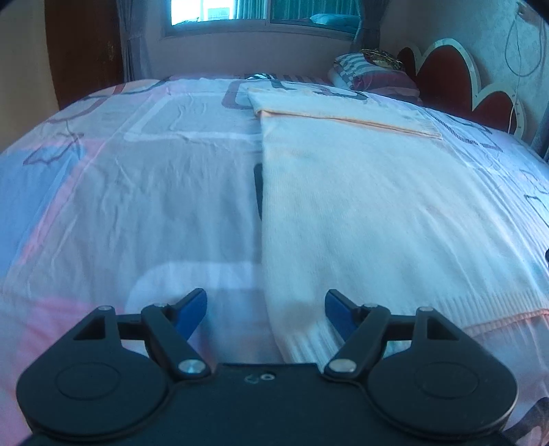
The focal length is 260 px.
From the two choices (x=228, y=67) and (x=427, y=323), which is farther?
(x=228, y=67)

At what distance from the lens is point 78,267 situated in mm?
165

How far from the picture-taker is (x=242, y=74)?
1.767 m

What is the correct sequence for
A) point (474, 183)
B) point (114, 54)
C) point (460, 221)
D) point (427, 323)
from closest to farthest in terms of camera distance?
point (427, 323) → point (460, 221) → point (474, 183) → point (114, 54)

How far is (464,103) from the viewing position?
106.1cm

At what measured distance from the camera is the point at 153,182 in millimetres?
247

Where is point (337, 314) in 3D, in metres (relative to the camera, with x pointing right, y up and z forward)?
(0.036, -0.042, 0.126)

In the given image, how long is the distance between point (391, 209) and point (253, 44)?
6.685 feet

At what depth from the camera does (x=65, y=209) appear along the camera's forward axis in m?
0.209

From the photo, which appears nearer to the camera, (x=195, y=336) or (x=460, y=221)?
(x=195, y=336)

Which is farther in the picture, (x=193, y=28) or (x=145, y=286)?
(x=193, y=28)

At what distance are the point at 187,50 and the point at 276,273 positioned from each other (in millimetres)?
2154

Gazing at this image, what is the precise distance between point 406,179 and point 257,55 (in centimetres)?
197.3

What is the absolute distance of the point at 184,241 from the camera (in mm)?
196

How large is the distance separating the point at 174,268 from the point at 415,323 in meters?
0.156

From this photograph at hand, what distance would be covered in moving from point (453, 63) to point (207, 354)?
1904mm

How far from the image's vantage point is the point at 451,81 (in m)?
1.108

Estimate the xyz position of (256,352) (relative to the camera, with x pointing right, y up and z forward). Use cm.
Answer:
(-0.8, -7.0, 14.0)

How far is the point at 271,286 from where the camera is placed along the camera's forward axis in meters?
0.168

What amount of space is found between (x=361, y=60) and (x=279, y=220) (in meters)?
1.769

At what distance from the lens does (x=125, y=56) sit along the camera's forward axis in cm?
141.6

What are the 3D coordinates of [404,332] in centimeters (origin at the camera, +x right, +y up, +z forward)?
(5.5, -4.0, 8.8)

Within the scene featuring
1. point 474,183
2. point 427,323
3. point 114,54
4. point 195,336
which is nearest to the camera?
point 427,323
